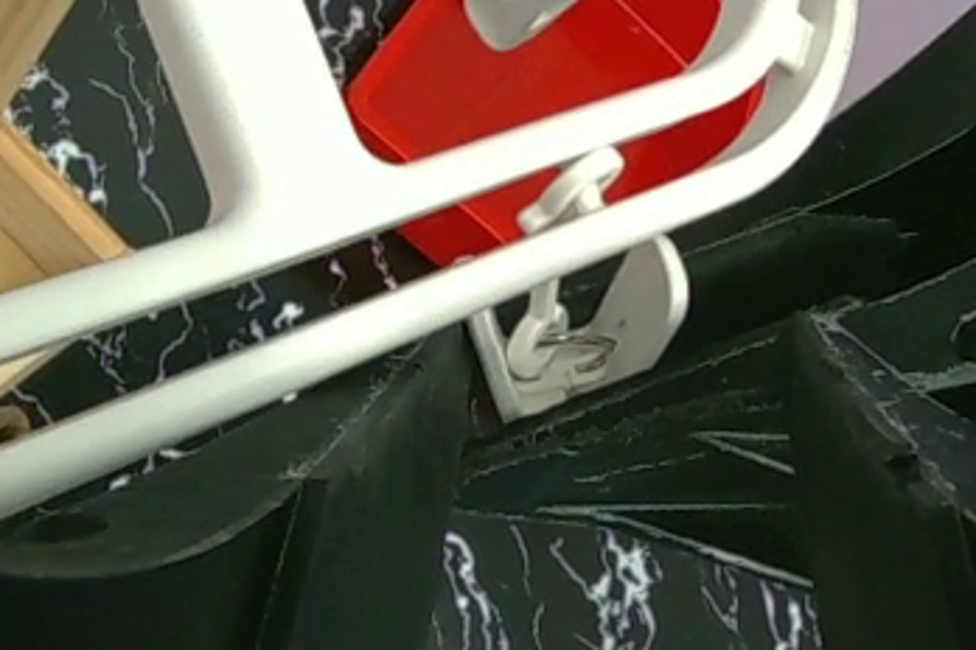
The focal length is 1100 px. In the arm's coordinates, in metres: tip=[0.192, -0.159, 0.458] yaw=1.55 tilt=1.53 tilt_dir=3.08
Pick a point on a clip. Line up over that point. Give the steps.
Clip: at (640, 309)
Going straight down, the gripper lands at: (517, 400)
Offset right in the image ~ 0.010 m
Offset up in the image ~ 0.012 m
Image right, in the arm's axes = (cos(yaw), sin(yaw)) = (cos(1.55), sin(1.55)) = (0.021, 1.000)
Image up, in the arm's axes = (-sin(yaw), cos(yaw)) = (-1.000, 0.021)
Move = offset right * image right + offset up * image up = 0.010 * (0.021, 1.000) + 0.012 * (-1.000, 0.021) = (-0.012, 0.010) m
Target = tip + move = (0.192, -0.159) + (-0.012, 0.010) = (0.180, -0.149) m
Length of the move = sqrt((-0.012)**2 + 0.010**2) = 0.016 m
Lined up before moving (within 0.02 m)? 0.016 < 0.02, so yes
